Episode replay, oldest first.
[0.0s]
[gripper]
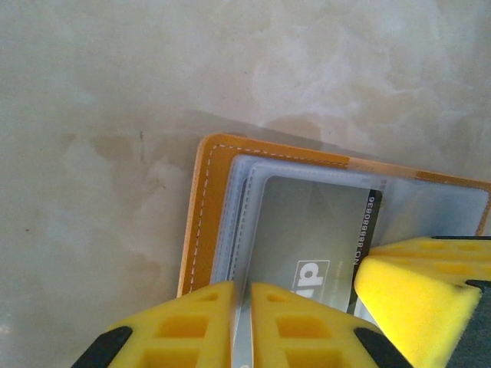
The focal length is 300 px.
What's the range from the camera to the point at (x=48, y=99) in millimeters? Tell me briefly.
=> I'd estimate 73 millimetres.
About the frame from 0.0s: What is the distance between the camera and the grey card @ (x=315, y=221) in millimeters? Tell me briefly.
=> 103 millimetres, roughly.
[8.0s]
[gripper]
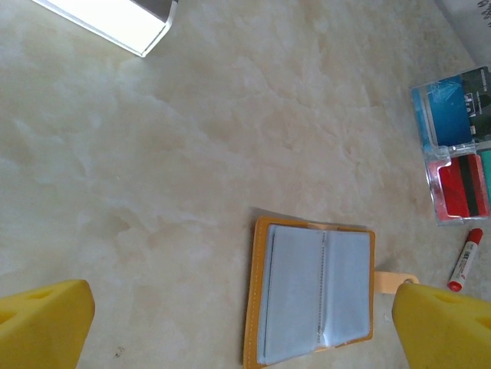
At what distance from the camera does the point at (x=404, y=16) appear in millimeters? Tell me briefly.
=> It's roughly 407 millimetres from the lens.
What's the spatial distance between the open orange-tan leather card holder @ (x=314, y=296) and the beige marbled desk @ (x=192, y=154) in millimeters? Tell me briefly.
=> ~148 millimetres
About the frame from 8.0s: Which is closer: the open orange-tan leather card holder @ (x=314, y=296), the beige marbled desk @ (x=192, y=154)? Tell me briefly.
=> The beige marbled desk is the nearer one.
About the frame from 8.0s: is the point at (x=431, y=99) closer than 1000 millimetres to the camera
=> yes
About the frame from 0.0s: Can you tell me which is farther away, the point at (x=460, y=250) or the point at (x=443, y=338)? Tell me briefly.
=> The point at (x=460, y=250).
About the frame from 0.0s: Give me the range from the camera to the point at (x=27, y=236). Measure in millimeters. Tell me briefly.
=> 76 millimetres or so.
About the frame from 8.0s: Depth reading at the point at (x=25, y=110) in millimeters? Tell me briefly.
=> Estimated at 140 millimetres.
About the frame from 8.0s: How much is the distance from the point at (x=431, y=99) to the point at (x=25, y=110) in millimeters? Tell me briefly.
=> Roughly 437 millimetres.
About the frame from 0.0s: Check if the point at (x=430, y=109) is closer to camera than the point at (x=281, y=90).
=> no
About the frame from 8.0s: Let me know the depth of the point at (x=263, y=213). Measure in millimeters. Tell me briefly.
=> Somewhere near 226 millimetres.
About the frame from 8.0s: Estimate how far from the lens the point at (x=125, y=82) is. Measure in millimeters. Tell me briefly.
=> About 170 millimetres from the camera.
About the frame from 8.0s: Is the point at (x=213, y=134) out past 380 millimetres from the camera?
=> no
